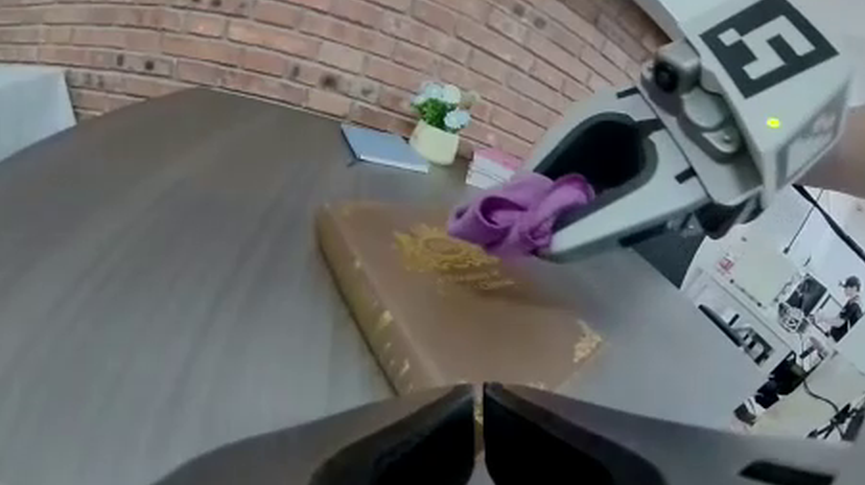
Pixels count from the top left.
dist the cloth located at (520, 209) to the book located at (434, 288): 7.8 centimetres
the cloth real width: 4.6 centimetres
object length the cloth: 8.0 centimetres
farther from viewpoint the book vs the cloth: The book
